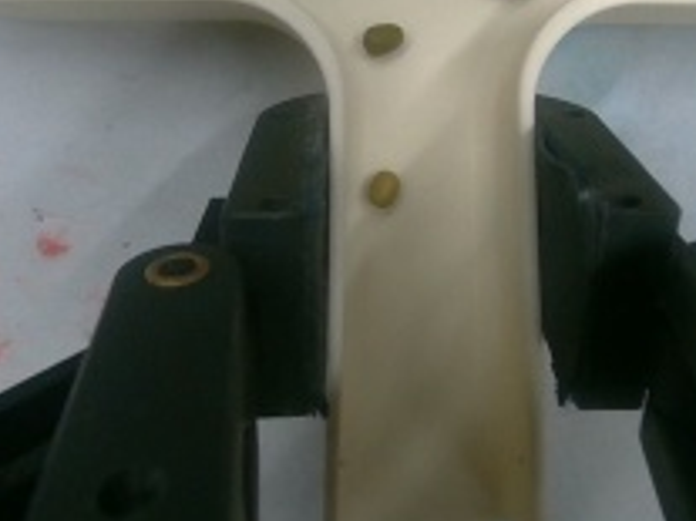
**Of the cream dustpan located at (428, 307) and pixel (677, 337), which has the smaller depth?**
That's pixel (677, 337).

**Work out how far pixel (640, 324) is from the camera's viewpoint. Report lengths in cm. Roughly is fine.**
The depth is 7cm.

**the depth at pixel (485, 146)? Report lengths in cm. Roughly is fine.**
10cm from the camera.

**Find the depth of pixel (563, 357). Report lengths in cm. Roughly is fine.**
I'd estimate 8cm.

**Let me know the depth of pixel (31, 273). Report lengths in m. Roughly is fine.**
Around 0.11m.

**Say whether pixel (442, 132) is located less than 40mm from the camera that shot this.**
No

